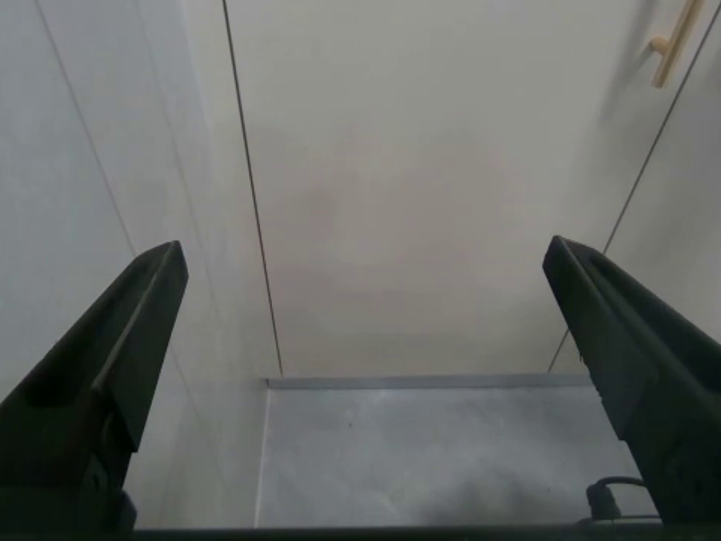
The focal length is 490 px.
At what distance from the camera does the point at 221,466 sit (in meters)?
0.478

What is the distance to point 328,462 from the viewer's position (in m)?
0.717

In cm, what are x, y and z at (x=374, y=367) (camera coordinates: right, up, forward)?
(1.8, -14.1, 71.0)

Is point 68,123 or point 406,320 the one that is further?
point 406,320

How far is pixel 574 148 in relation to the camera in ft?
1.542

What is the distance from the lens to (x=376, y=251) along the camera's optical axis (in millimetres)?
543

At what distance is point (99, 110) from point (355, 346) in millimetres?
480

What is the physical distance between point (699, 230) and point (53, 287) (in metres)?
0.621

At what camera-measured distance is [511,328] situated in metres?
0.663

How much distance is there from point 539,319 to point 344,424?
0.332m

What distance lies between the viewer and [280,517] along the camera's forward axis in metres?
0.656

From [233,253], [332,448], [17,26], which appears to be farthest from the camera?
[332,448]

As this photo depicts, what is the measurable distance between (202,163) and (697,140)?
0.458 m

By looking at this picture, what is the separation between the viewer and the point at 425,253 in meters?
0.551

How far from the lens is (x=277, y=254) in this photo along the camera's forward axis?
21.07 inches

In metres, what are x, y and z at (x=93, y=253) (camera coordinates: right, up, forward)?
(-0.137, 0.009, 0.240)

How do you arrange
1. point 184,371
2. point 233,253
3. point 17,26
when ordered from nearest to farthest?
point 17,26 → point 184,371 → point 233,253

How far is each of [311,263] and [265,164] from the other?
0.451 ft

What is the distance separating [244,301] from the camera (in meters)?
0.579

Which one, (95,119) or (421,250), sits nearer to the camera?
(95,119)

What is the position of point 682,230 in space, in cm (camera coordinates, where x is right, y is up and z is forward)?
(35.4, 4.4, 55.6)

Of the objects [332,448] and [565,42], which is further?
[332,448]

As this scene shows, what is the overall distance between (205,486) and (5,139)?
348 mm
